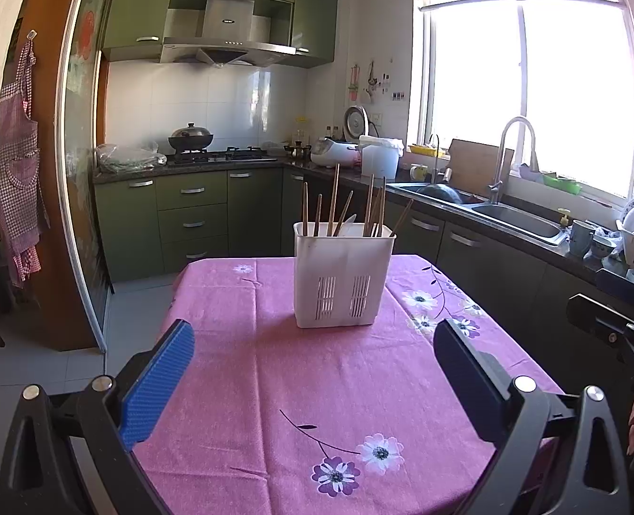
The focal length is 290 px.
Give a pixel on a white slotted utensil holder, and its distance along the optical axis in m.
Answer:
[342,278], 0.422 m

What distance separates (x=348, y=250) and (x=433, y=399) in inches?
9.28

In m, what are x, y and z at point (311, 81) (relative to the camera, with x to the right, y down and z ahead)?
(-0.042, -1.542, 2.240)

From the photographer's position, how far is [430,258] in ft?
3.430

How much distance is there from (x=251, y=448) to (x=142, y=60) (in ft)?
7.893

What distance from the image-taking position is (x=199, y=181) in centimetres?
166.7

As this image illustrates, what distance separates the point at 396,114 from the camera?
5.550ft

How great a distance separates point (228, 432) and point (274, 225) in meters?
1.883

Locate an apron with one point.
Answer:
(22,169)

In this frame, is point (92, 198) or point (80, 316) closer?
point (80, 316)

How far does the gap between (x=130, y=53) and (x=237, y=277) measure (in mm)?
1929

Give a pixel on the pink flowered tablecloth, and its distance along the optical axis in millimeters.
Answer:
[316,387], 346 millimeters

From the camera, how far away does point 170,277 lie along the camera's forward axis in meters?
1.846

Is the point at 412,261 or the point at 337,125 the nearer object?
the point at 412,261

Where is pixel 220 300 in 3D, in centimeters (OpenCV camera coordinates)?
(-17.4, 8.0, 50.6)

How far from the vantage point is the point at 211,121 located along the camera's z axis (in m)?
2.013

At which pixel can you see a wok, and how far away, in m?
(190, 140), 1.668 m

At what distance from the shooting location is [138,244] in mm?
1603

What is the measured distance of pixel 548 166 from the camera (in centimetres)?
105.2

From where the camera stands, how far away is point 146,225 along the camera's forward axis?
1.584m

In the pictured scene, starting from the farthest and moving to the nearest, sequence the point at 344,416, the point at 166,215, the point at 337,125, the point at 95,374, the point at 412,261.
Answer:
the point at 337,125, the point at 166,215, the point at 95,374, the point at 412,261, the point at 344,416
